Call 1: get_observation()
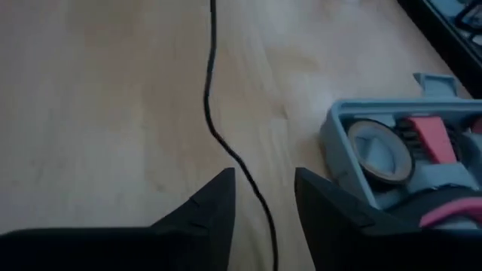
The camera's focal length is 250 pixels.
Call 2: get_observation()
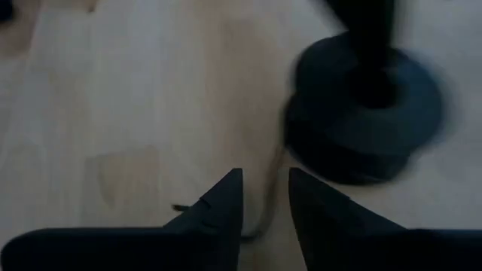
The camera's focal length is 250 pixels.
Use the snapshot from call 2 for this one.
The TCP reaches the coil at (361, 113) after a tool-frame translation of 4 centimetres to the right, 3 centimetres up and 0 centimetres forward.
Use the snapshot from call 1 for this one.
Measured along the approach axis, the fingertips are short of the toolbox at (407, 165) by 3 centimetres.
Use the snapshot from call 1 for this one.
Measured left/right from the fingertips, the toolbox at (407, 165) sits 8 centimetres to the right.
